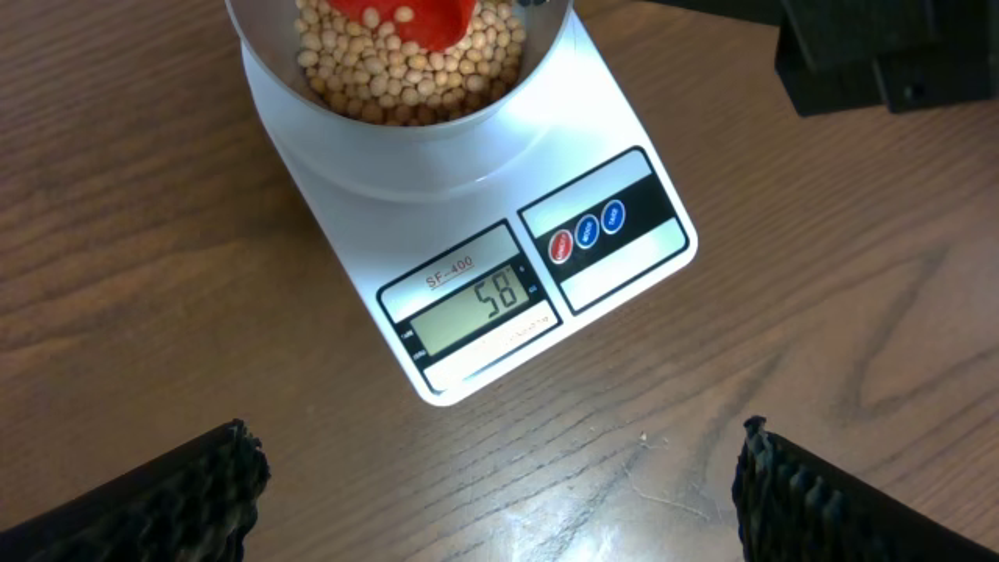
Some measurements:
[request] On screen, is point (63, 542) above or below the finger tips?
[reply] below
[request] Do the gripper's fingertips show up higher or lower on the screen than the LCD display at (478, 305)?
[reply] lower
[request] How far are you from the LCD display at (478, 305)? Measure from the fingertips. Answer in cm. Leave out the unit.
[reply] 13.7
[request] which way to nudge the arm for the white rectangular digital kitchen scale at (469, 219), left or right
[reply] left
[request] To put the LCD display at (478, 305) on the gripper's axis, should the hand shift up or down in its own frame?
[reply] down
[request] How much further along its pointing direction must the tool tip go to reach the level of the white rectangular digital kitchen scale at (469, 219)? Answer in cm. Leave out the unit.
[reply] 14.6
